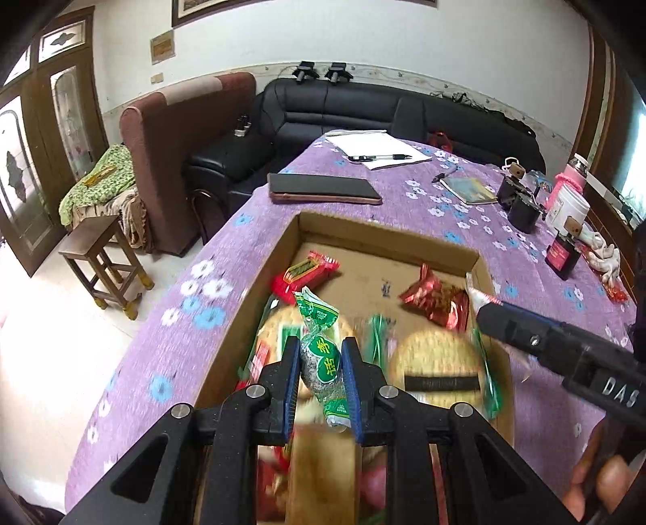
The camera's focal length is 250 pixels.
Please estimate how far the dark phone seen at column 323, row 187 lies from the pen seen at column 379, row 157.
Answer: 7.9 inches
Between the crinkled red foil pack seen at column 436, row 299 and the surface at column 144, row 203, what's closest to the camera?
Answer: The crinkled red foil pack seen at column 436, row 299
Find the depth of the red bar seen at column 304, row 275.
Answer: 8.2 inches
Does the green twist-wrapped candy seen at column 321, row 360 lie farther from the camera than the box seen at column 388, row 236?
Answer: No
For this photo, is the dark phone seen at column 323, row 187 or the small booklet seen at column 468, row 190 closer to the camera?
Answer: The dark phone
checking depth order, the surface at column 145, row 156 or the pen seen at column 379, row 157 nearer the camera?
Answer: The pen seen at column 379, row 157
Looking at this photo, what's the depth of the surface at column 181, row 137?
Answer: 36.7 inches
